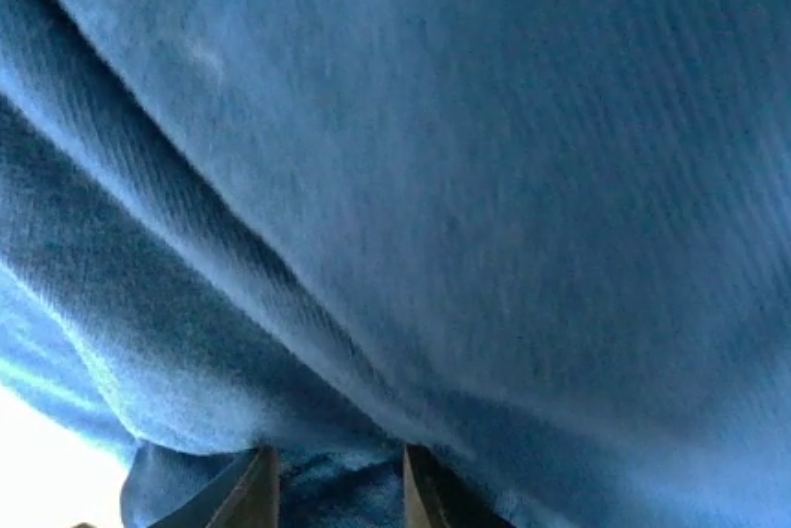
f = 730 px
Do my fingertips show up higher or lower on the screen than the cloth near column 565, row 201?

Lower.

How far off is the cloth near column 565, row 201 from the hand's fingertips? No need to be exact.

Roughly 9 centimeters.

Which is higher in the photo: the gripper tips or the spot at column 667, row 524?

The gripper tips.

